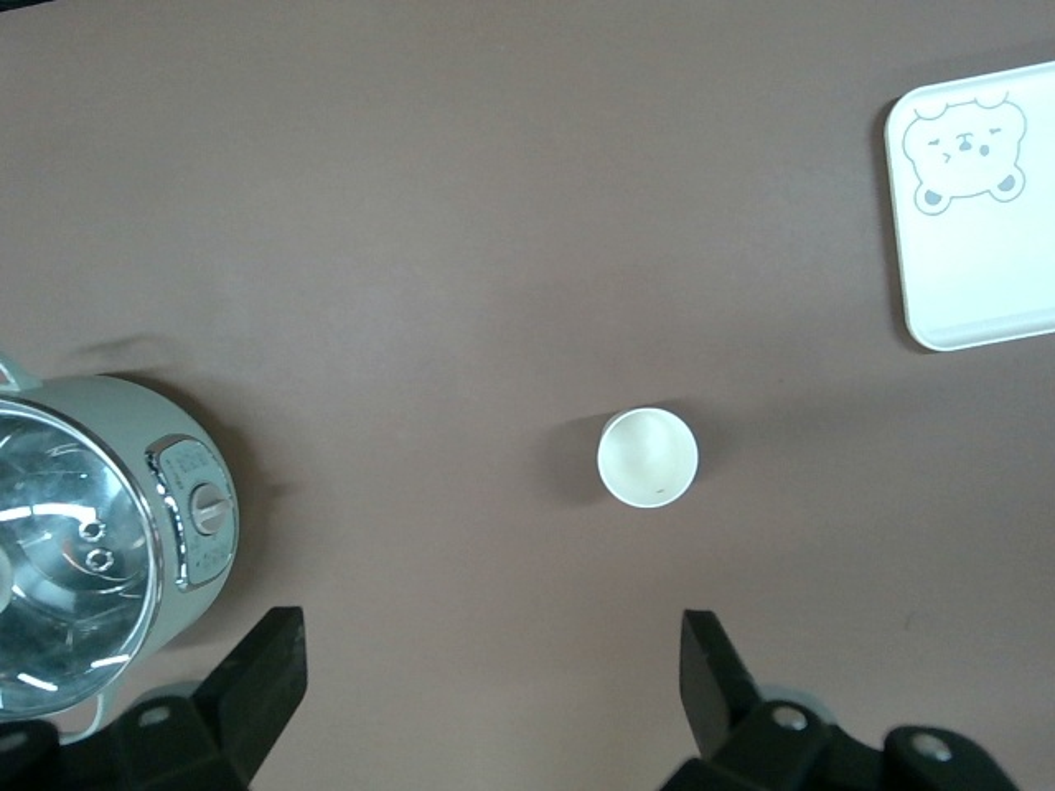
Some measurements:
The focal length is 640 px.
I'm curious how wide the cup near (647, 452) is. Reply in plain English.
From the image, the width of the cup near (647, 452) is estimated at 0.076 m.
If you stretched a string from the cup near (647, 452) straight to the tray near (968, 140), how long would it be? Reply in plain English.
The distance from the cup near (647, 452) to the tray near (968, 140) is 0.384 m.
